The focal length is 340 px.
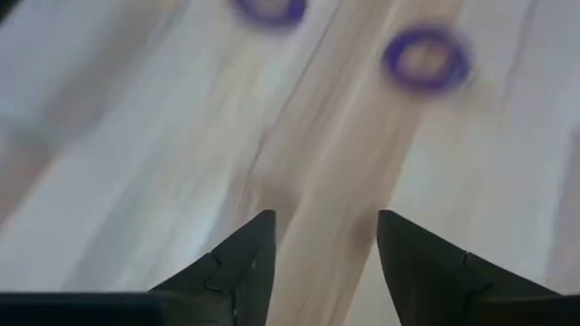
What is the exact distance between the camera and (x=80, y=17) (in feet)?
0.746

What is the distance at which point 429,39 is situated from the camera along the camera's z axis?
9.02 inches

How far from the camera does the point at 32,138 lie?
19.6 centimetres

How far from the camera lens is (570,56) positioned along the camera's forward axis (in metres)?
0.228

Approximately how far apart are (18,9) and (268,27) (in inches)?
6.59

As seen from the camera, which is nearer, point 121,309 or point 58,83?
point 121,309

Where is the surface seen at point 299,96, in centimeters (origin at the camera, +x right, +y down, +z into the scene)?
(0.6, -4.1, 21.1)

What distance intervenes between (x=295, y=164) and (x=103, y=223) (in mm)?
109

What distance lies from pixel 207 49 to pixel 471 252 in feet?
0.660

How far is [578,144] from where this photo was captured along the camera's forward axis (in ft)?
0.668

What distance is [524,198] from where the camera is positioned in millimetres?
191

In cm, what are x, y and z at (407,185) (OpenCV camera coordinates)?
(6.8, 1.3, 19.2)

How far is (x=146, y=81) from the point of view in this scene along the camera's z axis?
21.2cm

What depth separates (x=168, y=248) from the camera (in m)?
0.176

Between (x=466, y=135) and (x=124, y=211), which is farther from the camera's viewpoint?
(x=466, y=135)

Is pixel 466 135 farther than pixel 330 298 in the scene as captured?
Yes

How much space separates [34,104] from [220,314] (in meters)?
0.216

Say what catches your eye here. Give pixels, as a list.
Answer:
- purple rings (427, 56)
